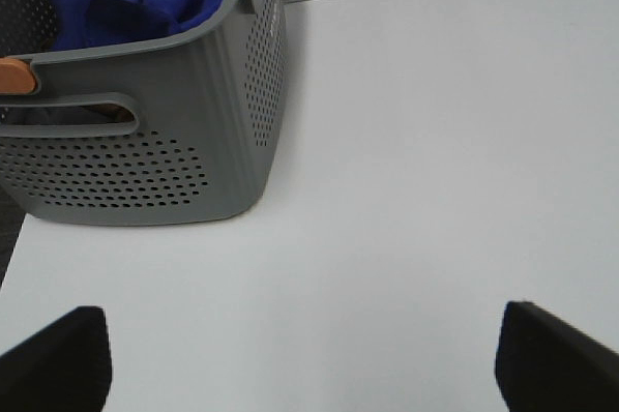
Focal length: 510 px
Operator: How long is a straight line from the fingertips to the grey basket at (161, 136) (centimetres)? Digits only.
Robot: 28.3
